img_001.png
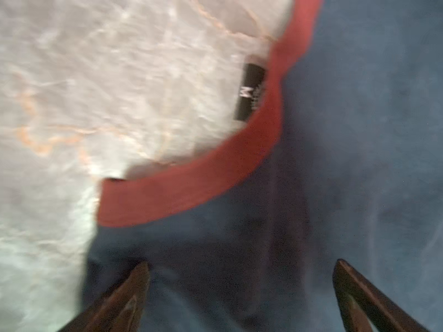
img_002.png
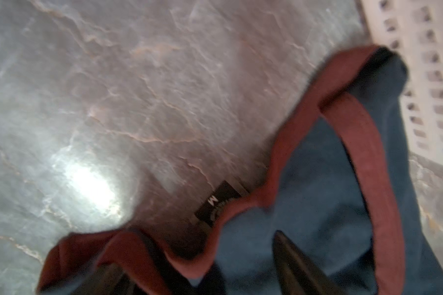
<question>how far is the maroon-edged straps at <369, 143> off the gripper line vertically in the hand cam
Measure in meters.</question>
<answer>up 0.042</answer>
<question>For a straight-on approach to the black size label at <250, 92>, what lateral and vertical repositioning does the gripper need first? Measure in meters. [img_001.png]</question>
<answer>right 0.007; up 0.074</answer>
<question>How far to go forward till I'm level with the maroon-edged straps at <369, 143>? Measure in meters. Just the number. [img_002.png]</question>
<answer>0.032</answer>
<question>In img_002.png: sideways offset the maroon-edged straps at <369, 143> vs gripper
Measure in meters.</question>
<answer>right 0.105</answer>
